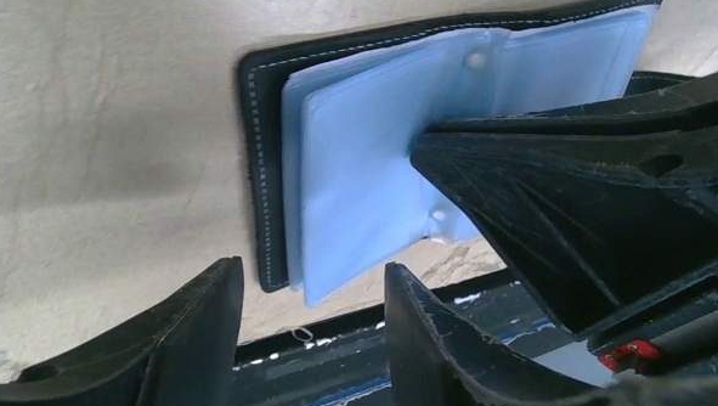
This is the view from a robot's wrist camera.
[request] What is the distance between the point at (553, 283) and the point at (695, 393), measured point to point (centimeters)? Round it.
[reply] Approximately 14 centimeters.
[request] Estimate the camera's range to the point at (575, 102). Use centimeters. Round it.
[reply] Approximately 20 centimeters.
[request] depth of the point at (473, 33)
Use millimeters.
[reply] Approximately 162 millimeters.
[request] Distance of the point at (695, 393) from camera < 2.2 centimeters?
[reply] No.
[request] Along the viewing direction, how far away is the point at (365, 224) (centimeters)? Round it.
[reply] Approximately 19 centimeters.
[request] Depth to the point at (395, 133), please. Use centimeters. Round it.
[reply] Approximately 17 centimeters.
